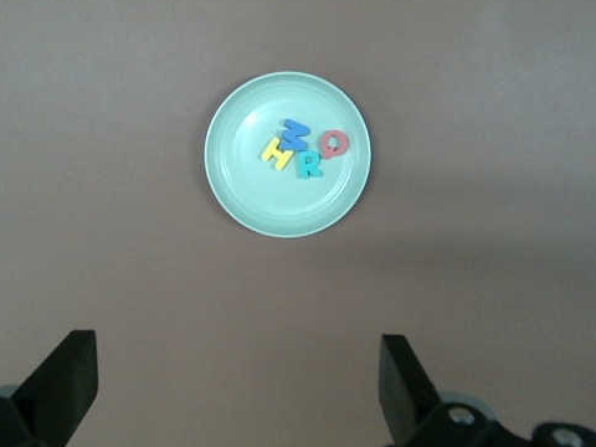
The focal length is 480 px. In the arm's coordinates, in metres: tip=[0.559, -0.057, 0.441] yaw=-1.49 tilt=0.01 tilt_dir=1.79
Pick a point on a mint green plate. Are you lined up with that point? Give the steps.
Mint green plate: pixel (281, 203)
Spot straight below the gripper: (264, 194)
Gap right in the image: about 0.021 m
Gap up in the image: about -0.011 m
Image right, in the arm's axes = (cos(yaw), sin(yaw)) = (cos(-1.49), sin(-1.49)) = (0.081, -0.997)
Image up, in the arm's axes = (-sin(yaw), cos(yaw)) = (0.997, 0.081)
Move = gap right * image right + gap up * image up = 0.021 * (0.081, -0.997) + (-0.011) * (0.997, 0.081) = (-0.009, -0.022) m
Target = tip + move = (0.559, -0.057) + (-0.009, -0.022) = (0.550, -0.079) m
Distance to move = sqrt((-0.009)^2 + (-0.022)^2) = 0.024 m
Lined up (within 0.02 m)? 0.024 >= 0.02, so no
